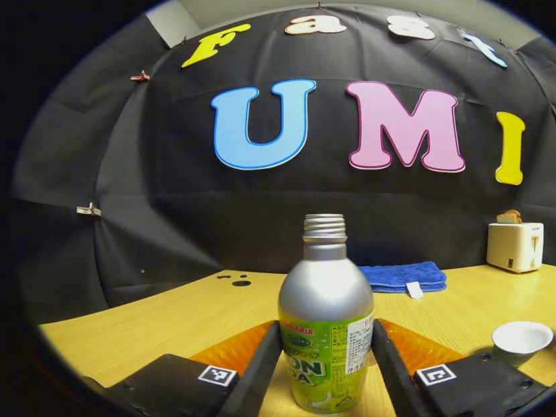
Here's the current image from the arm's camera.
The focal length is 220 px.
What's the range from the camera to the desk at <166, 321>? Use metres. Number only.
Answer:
0.33
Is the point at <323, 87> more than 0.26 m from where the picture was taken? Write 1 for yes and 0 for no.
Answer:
1
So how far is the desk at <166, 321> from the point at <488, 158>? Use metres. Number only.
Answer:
1.04
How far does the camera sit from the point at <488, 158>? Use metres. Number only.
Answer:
0.44
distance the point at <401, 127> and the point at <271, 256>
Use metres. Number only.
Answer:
0.59
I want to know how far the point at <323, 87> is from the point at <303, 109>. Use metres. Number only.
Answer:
0.11
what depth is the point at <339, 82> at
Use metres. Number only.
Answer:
0.55
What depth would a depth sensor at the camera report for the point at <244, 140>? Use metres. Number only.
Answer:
0.62
